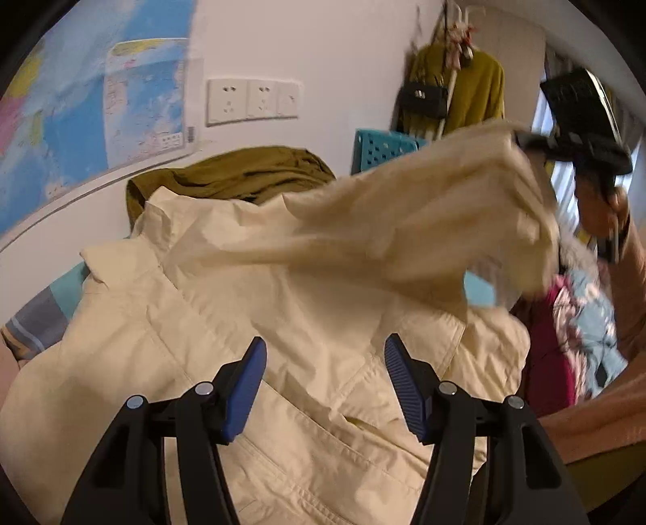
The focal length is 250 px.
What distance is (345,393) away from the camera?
0.21 m

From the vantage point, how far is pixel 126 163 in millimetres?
244

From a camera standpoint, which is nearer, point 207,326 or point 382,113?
point 207,326

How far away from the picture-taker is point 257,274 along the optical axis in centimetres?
27.6

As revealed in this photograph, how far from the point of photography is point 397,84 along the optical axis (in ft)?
2.54

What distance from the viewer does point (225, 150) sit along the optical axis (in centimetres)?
39.2

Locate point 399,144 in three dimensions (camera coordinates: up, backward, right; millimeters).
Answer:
(426, -690, 244)

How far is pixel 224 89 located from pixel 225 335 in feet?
1.27

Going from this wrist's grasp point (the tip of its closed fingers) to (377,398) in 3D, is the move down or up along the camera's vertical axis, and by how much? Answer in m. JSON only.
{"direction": "down", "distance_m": 0.073}

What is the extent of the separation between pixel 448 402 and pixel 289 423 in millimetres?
156

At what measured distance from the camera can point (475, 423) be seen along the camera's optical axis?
54mm

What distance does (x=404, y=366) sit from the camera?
0.09 metres

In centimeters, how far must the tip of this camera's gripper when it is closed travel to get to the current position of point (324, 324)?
12.3

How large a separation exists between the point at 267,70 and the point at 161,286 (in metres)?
0.42

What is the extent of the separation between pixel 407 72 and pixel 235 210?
1074 mm

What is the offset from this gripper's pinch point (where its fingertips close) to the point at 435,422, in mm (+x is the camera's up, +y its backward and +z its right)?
(-9, 69, 35)

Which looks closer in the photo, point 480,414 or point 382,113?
point 480,414

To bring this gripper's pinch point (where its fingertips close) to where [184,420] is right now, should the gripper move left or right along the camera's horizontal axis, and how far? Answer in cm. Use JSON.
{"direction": "left", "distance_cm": 4.1}

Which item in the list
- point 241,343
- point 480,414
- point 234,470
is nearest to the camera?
point 480,414

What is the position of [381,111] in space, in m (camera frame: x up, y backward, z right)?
(0.639, -0.789, 0.224)

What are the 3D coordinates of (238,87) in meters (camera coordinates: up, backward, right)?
(0.336, -0.327, -0.148)

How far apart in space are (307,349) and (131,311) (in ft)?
0.67

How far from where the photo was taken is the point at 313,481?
0.497 ft

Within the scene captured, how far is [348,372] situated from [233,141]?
42.8cm

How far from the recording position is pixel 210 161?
14.40 inches

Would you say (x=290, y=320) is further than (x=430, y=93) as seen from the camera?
No

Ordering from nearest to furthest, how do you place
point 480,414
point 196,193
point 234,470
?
point 480,414 < point 234,470 < point 196,193
